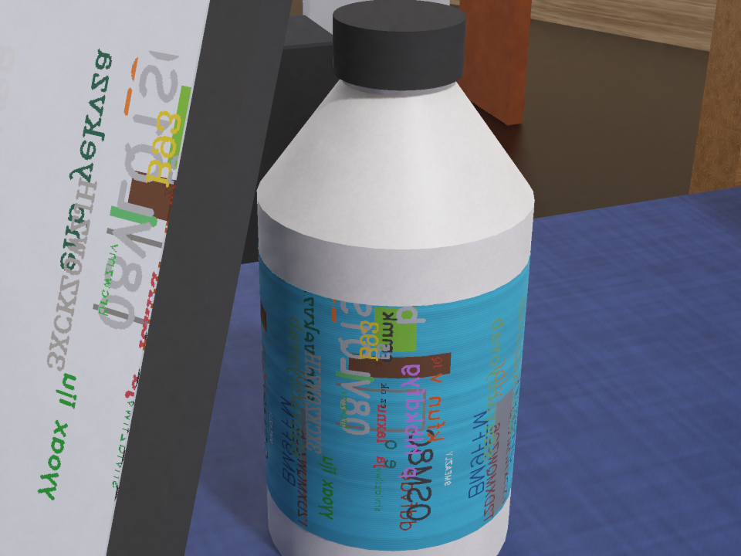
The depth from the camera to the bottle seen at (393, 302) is 25.5 cm.
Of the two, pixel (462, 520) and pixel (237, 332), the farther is pixel (237, 332).
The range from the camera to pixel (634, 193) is 274.8 cm.
